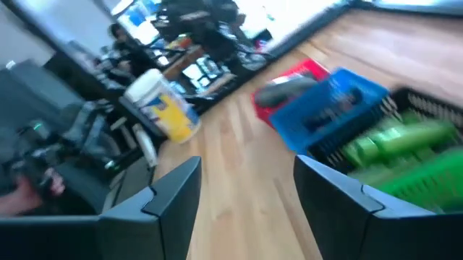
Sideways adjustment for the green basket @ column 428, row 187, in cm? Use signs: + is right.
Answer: 18.2
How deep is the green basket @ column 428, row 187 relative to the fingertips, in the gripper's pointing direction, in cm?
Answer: 9.7
